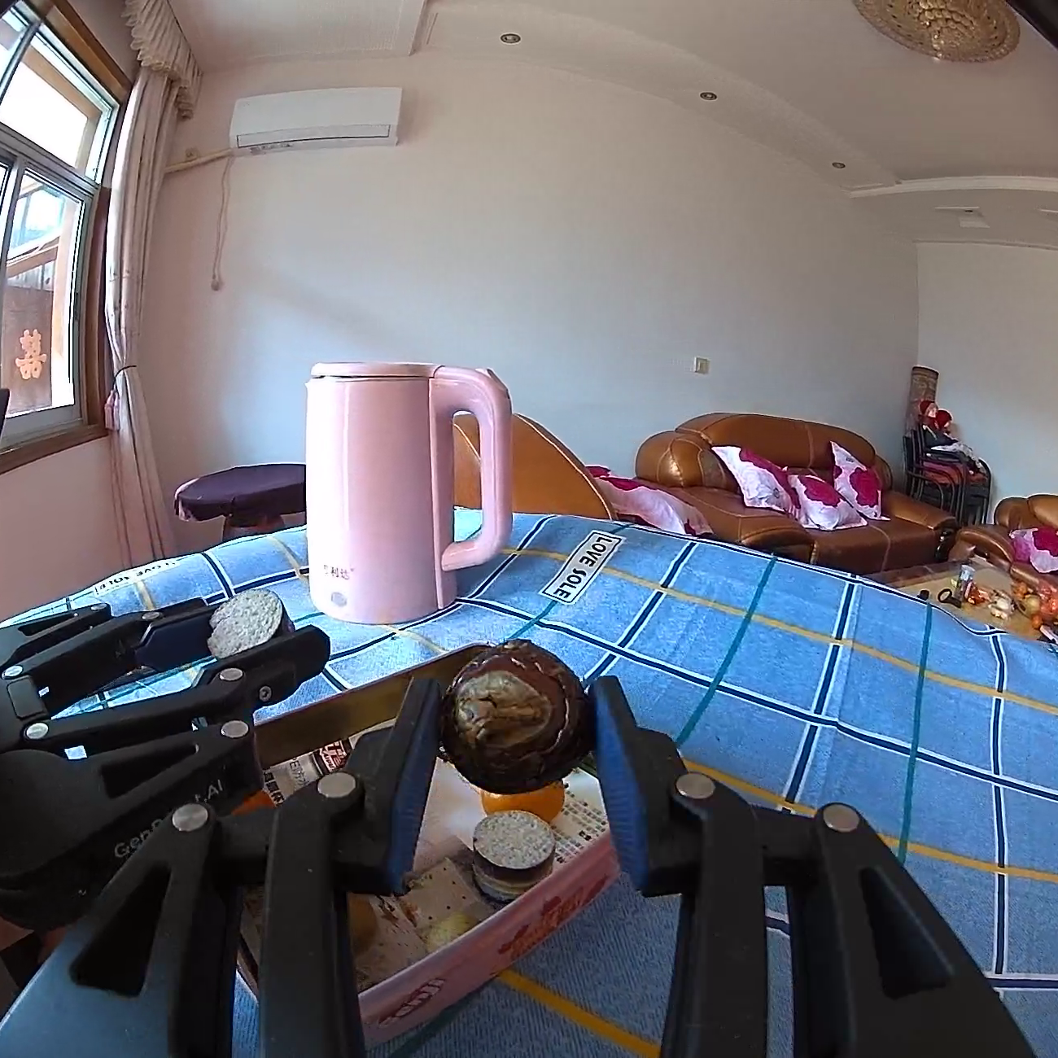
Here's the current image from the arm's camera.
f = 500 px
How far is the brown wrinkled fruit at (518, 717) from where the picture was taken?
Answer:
Approx. 10.7cm.
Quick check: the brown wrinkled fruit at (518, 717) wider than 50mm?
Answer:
Nope.
